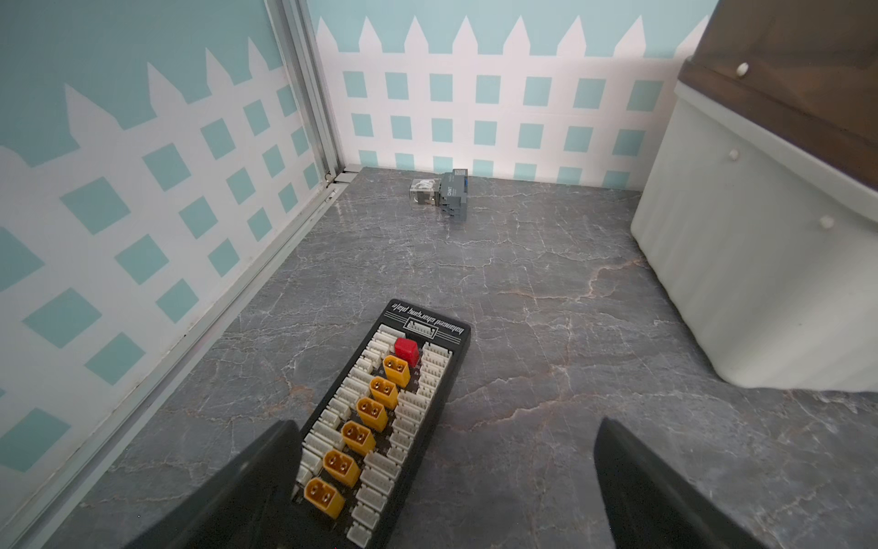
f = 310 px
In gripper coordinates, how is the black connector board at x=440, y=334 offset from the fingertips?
Left 0.2 centimeters / down 5.0 centimeters / forward 11.1 centimeters.

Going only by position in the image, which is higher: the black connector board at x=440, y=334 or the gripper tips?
The black connector board at x=440, y=334.

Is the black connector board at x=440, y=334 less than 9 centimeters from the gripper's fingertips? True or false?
False.

